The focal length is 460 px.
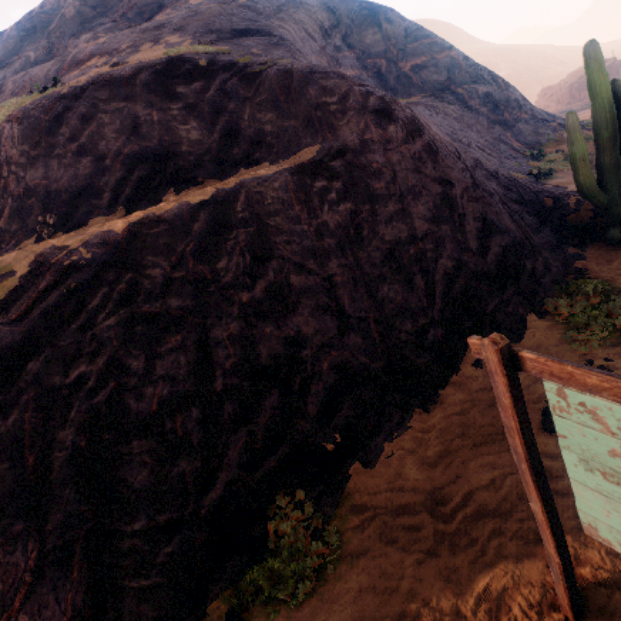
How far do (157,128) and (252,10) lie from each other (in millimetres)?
12758

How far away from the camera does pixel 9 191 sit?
8.68m

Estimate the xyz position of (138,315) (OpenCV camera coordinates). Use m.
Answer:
(-2.07, 0.02, 5.81)

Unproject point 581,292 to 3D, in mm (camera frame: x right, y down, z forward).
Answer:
(4651, -324, 7438)

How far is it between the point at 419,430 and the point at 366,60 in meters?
23.1

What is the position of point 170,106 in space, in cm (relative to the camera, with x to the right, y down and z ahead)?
(-280, -416, 906)

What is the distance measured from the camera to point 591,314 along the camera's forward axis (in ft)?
21.8

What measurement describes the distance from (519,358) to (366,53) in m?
25.2

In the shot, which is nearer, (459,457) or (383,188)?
(459,457)

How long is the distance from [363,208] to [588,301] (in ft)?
13.2

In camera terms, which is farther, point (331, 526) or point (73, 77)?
point (73, 77)

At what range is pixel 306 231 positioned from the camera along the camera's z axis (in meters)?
6.91

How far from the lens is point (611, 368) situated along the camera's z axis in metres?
5.57

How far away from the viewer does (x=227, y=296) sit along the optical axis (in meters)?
6.18

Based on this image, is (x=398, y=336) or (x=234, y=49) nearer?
(x=398, y=336)

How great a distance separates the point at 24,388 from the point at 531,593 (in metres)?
5.33

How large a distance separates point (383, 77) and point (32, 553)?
24.7 m

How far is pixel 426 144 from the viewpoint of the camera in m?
8.34

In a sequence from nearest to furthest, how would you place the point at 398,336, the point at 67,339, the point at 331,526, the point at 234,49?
the point at 331,526 < the point at 67,339 < the point at 398,336 < the point at 234,49

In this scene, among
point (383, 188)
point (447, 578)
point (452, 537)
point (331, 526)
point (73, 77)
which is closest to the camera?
point (447, 578)

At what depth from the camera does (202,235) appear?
6.47 m

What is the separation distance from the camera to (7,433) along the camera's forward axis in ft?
17.2

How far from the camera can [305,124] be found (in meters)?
8.79
